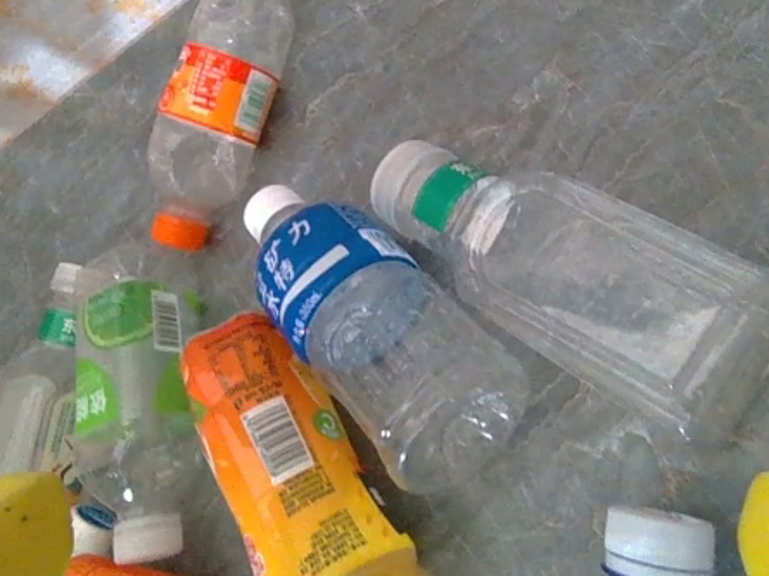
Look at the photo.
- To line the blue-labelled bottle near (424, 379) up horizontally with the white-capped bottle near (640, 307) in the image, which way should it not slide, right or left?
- left
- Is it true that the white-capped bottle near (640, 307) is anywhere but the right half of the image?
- no
